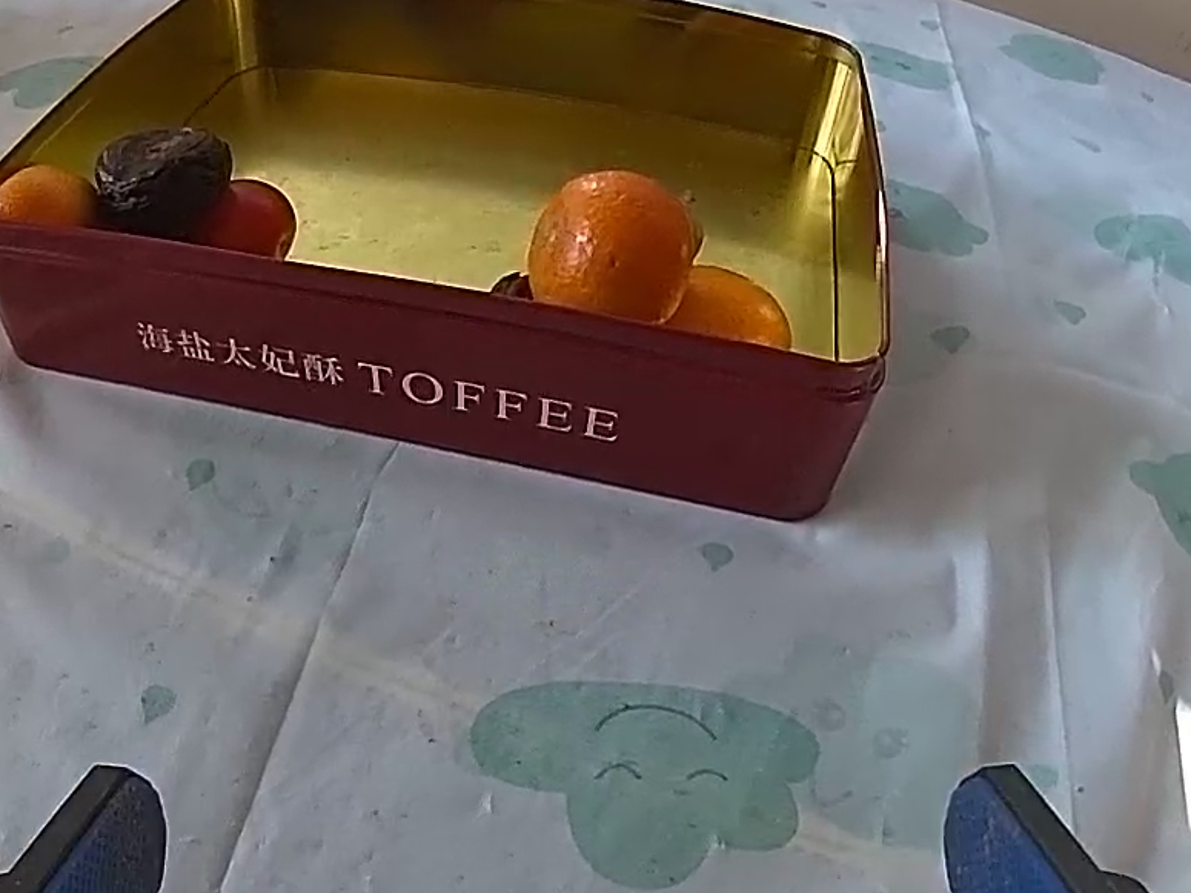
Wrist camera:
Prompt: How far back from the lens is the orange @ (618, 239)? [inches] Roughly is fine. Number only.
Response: 8

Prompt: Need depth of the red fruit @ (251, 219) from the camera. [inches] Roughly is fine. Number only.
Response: 10

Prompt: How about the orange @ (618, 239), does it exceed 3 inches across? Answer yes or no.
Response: No.

